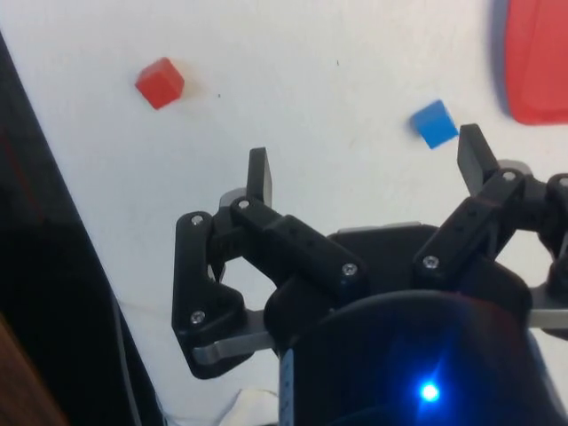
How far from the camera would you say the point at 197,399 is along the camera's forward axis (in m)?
0.85

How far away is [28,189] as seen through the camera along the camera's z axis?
1498 millimetres

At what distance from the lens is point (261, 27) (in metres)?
0.47

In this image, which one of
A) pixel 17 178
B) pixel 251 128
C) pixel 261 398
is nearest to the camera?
pixel 251 128

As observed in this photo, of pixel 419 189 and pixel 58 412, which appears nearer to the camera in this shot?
pixel 419 189

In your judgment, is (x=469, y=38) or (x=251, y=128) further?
(x=251, y=128)

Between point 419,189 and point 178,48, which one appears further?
point 419,189

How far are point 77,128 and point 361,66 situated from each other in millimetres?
282

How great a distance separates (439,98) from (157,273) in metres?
0.39

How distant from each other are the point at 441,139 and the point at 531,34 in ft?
0.37

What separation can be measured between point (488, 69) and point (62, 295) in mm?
1545

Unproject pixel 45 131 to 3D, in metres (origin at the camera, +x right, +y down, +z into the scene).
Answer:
(-0.237, -0.090, 0.538)

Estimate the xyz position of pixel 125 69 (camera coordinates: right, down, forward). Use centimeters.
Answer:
(-14.6, -13.9, 49.6)

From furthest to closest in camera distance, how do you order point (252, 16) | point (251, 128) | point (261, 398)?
point (261, 398), point (251, 128), point (252, 16)

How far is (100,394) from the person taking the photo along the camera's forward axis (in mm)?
1671

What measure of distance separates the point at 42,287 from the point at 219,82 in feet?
4.64

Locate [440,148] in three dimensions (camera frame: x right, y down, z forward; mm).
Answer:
(155, -74, 543)

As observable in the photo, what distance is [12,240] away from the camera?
159.1cm

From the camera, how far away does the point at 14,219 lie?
5.091 feet

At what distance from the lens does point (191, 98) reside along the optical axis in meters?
0.51

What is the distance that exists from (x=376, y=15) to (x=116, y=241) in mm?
381

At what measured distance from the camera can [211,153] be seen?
552 mm

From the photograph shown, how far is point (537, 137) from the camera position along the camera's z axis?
533 millimetres
